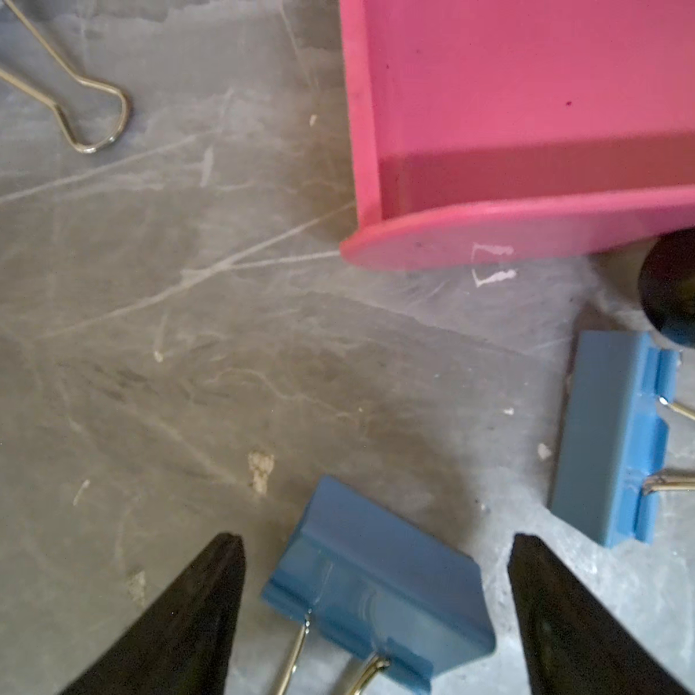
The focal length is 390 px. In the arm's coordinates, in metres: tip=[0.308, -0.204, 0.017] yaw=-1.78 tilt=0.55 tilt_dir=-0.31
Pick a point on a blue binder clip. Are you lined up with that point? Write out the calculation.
Blue binder clip: at (369, 582)
Where the gripper would land: (370, 556)
Error right in the image ≈ 0.000 m
Error up in the image ≈ -0.003 m
Image right, in the arm's axes = (cos(yaw), sin(yaw)) = (cos(-1.78), sin(-1.78)) = (-0.208, -0.978)
Image up, in the arm's axes = (-sin(yaw), cos(yaw)) = (0.978, -0.208)
Move = error right × image right + error up × image up = 0.000 × (-0.208, -0.978) + (-0.003) × (0.978, -0.208) = (-0.003, 0.001) m
Target = tip + move = (0.308, -0.204) + (-0.003, 0.001) = (0.305, -0.203) m
Distance to move = √((-0.003)² + 0.001²) = 0.003 m
Lined up (within 0.02 m)? 0.003 < 0.02, so yes
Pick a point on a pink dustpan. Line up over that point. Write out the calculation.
Pink dustpan: at (559, 128)
Where the gripper would land: (370, 556)
Error right in the image ≈ 0.055 m
Error up in the image ≈ 0.108 m
Image right, in the arm's axes = (cos(yaw), sin(yaw)) = (cos(-1.78), sin(-1.78)) = (-0.208, -0.978)
Image up, in the arm's axes = (-sin(yaw), cos(yaw)) = (0.978, -0.208)
Move = error right × image right + error up × image up = 0.055 × (-0.208, -0.978) + 0.108 × (0.978, -0.208) = (0.094, -0.076) m
Target = tip + move = (0.308, -0.204) + (0.094, -0.076) = (0.402, -0.280) m
Distance to move = √(0.094² + (-0.076)²) = 0.121 m
Lined up before the move (within 0.02 m)? 0.121 ≥ 0.02, so no
